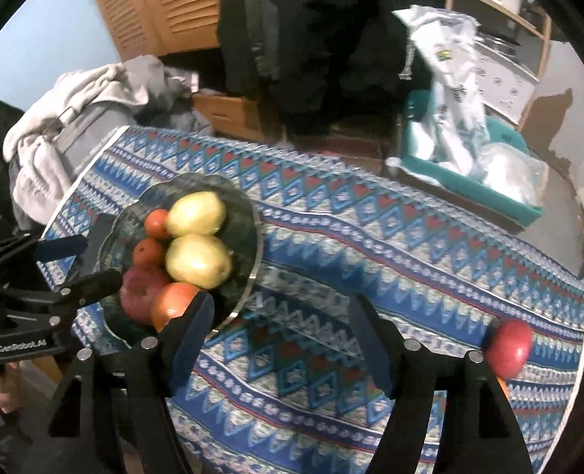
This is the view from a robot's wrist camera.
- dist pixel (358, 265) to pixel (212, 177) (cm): 21
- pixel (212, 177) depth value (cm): 30
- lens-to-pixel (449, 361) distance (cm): 7
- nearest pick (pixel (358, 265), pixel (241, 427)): pixel (241, 427)
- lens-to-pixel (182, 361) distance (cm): 7
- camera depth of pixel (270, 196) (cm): 33
